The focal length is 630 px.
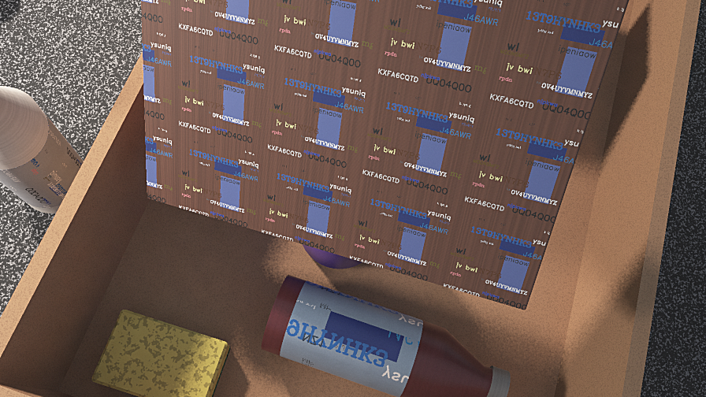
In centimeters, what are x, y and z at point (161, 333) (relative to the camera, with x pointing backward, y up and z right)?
(-48.3, -10.4, -14.7)

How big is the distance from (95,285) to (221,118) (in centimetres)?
19.0

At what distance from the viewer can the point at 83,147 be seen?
559 mm

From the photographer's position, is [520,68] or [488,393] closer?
[520,68]

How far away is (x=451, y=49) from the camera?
335 mm

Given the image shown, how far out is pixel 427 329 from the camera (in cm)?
47.1

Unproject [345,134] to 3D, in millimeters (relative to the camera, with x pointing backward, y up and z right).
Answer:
(-376, 39, -4)

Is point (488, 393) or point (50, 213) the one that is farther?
point (50, 213)

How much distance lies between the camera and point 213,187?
425 millimetres

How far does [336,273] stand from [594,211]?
0.241m

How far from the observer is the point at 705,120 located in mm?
621

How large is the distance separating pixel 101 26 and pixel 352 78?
35.6cm

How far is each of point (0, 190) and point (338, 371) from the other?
13.04 inches

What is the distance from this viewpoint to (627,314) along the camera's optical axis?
0.434 m

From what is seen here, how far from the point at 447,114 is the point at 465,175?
3.8cm

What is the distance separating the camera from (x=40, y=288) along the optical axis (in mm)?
403

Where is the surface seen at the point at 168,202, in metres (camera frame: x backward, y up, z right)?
(-0.443, -0.003, -0.131)

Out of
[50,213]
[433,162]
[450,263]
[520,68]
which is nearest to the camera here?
[520,68]

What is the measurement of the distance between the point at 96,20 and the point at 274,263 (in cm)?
29.9

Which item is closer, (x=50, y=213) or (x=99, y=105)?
(x=50, y=213)

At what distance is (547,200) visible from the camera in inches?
13.95

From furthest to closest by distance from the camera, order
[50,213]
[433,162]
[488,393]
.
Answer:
[50,213]
[488,393]
[433,162]

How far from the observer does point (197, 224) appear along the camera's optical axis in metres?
0.540
